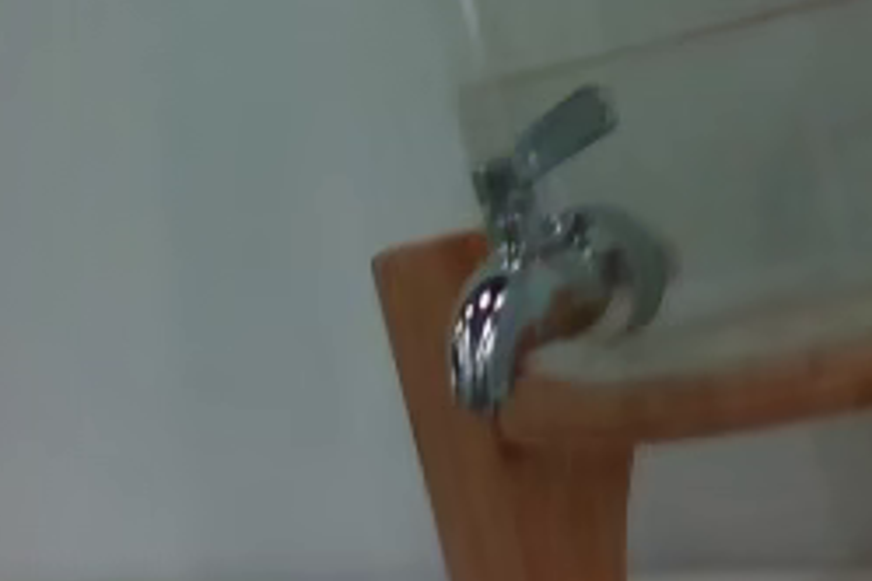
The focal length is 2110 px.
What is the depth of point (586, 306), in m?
0.490
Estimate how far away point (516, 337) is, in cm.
47.3
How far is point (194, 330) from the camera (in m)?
0.851
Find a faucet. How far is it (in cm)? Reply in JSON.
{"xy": [548, 260], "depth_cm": 48.9}
